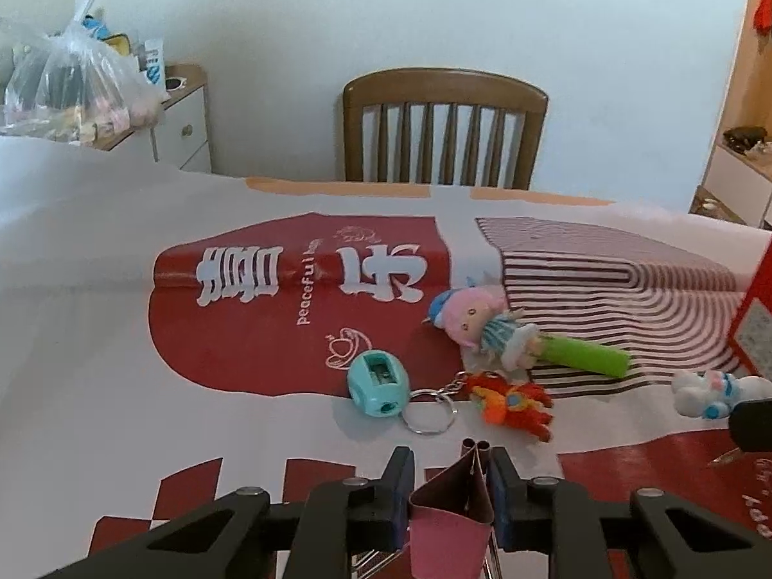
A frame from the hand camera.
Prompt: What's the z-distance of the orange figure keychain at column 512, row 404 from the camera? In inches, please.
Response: 9.7

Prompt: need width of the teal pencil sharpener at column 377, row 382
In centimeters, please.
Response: 3.2

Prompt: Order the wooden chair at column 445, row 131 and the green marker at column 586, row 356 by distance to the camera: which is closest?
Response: green marker

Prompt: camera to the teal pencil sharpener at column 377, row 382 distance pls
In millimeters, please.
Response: 246

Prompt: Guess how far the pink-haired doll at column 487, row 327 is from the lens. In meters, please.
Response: 0.278

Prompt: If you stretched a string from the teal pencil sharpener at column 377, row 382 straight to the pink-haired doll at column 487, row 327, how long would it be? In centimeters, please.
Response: 7.3

